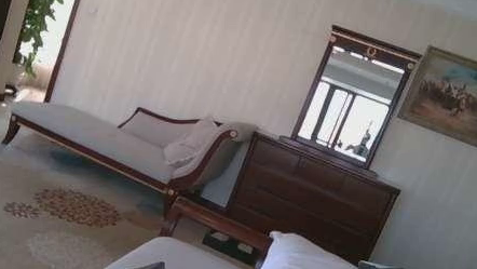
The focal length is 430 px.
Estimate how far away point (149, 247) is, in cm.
163.2
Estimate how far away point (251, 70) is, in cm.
371.5
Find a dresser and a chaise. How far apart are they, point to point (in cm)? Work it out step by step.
Dresser: pixel (294, 188), depth ~ 324.6 cm
Chaise: pixel (171, 156), depth ~ 340.3 cm
Offset in the image plane ~ 99.4 cm
Depth offset = 340.3 - 324.6 = 15.7 cm
Straight-line distance = sqrt(offset in the image plane**2 + depth offset**2) = sqrt(99.4**2 + 15.7**2) = 100.6 cm
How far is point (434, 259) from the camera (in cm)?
351.7
